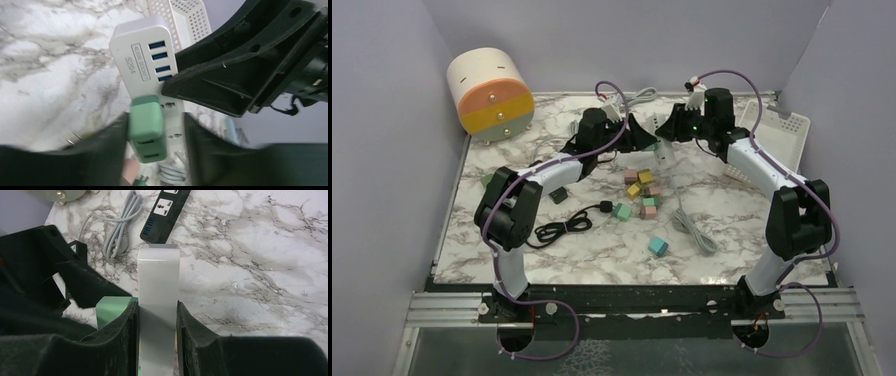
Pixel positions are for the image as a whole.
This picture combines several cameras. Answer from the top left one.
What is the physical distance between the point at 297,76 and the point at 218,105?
7.5cm

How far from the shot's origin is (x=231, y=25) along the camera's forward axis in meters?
0.16

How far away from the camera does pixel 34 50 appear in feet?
0.81

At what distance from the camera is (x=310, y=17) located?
0.351 feet

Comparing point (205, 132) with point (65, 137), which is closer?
point (205, 132)

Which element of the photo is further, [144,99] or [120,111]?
[120,111]

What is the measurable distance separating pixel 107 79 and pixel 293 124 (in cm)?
67.4

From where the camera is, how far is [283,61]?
0.414 feet

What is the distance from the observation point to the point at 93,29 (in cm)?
33.1

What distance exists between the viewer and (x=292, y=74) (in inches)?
5.38

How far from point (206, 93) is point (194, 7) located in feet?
1.75

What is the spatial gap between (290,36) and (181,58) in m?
0.09

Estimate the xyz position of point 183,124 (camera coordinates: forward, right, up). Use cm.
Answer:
(13.4, 1.5, -2.3)

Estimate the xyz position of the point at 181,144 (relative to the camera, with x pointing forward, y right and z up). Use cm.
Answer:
(19.5, 1.9, -5.8)

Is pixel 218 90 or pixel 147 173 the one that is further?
pixel 147 173

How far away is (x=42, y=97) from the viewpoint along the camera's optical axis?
23.8 centimetres

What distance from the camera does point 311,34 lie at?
0.372ft
